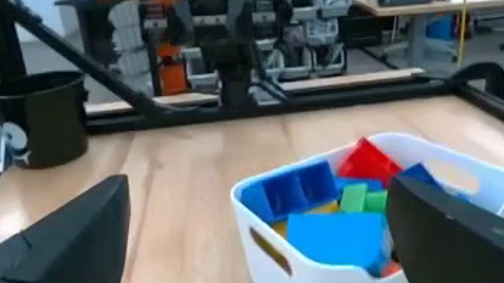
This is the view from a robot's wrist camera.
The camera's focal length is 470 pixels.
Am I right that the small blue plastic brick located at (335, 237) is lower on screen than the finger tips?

Yes.

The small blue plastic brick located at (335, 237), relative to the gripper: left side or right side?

Measured against the claw, the small blue plastic brick located at (335, 237) lies right.

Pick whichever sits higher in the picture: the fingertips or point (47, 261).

In the picture, the fingertips appear higher than point (47, 261).

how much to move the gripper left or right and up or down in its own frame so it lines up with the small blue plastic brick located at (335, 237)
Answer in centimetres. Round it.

To center the small blue plastic brick located at (335, 237) on the tool axis, the gripper moves 7 cm to the right and 13 cm down.

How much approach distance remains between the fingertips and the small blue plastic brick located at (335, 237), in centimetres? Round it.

In the pointing direction, the distance still to close between the jaws and the small blue plastic brick located at (335, 237) is 16 cm.

